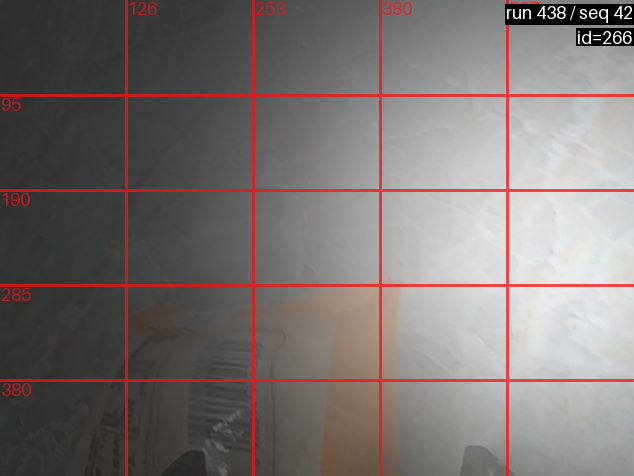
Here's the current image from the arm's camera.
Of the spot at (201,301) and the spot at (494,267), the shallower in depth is the spot at (494,267).
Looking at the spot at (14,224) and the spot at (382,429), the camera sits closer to the spot at (382,429).
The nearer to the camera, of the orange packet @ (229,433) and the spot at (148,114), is the orange packet @ (229,433).
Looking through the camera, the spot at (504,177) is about 11 cm away.
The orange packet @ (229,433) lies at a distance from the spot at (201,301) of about 5 cm.
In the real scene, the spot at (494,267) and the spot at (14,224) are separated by 16 cm, point to point.
